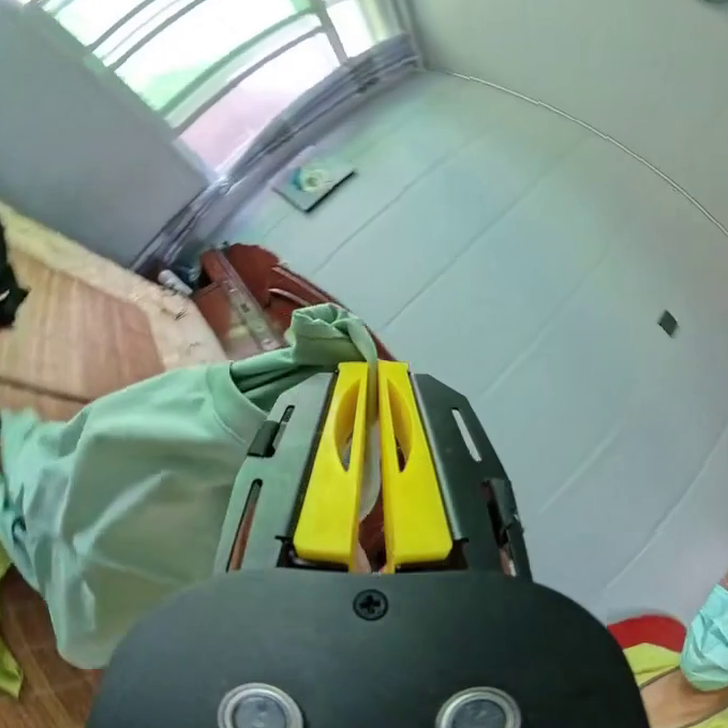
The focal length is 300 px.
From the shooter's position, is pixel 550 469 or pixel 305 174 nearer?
pixel 550 469

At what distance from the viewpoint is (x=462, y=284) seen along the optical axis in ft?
6.509

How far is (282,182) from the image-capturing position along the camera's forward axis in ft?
8.658

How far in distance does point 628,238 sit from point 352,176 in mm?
2428

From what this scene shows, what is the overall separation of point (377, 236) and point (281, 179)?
134.0 cm

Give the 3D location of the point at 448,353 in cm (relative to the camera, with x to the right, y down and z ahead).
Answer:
(55.0, -7.1, 190.7)

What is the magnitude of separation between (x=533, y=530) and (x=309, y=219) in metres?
2.906

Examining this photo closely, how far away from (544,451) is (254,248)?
272.3 centimetres

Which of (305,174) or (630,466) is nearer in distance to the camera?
(630,466)

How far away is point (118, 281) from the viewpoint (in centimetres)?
138.6

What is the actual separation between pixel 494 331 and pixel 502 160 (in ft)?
5.358

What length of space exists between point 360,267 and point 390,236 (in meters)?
0.347

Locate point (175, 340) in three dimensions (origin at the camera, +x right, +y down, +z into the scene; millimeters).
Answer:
(-1089, -139, 1543)

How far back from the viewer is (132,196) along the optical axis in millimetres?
1951

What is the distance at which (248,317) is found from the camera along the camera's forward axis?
196.7cm

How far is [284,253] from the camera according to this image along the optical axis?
2445 millimetres

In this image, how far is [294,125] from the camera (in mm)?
2430

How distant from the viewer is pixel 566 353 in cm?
169.9

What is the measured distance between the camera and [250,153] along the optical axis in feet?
7.904

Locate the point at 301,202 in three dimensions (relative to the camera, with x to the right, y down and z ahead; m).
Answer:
(-0.575, -1.479, 2.503)

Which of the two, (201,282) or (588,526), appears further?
(201,282)
